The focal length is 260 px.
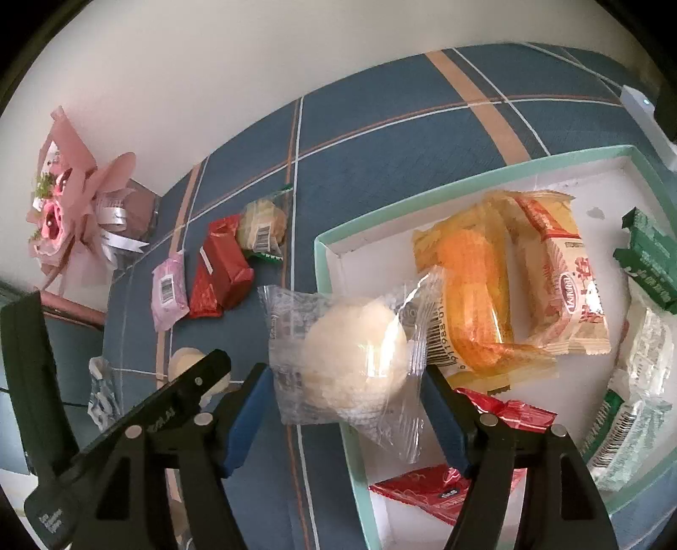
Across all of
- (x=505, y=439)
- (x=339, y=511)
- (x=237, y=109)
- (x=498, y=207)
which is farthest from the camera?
(x=237, y=109)

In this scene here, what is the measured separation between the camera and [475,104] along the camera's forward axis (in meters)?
0.176

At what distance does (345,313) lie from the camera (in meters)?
0.108

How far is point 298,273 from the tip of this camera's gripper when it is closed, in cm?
10.5

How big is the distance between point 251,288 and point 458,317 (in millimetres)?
185

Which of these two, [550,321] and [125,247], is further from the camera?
[125,247]

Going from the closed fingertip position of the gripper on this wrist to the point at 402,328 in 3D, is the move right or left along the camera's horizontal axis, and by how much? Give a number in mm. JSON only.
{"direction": "right", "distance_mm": 24}

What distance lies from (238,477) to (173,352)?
0.172 m

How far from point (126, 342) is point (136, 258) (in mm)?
183

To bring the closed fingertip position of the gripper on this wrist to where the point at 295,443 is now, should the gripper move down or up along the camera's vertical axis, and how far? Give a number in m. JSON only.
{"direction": "down", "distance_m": 0.074}

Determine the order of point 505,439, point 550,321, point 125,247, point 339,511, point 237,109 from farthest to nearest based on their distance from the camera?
point 125,247
point 237,109
point 339,511
point 550,321
point 505,439

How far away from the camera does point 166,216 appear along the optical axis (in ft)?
1.269

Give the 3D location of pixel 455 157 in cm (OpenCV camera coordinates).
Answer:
(9.0, -11.3, 17.4)

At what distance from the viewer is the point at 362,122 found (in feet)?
0.748

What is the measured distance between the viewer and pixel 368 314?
0.108 metres

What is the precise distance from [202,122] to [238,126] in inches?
2.50

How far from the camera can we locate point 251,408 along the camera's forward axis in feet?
0.268

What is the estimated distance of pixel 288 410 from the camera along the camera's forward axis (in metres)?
0.110

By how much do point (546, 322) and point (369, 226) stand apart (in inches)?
4.77

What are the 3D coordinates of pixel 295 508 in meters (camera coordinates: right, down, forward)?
(-0.039, 0.170, 0.156)

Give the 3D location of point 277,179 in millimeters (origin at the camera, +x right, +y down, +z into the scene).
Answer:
(-72, -129, 256)

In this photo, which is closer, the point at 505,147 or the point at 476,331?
the point at 476,331

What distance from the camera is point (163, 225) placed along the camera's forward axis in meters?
0.382

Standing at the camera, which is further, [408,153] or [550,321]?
[408,153]

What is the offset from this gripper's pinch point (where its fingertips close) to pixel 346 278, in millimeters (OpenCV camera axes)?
(1, -50, 55)

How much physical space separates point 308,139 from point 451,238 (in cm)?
22.5

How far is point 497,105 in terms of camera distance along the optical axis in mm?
166
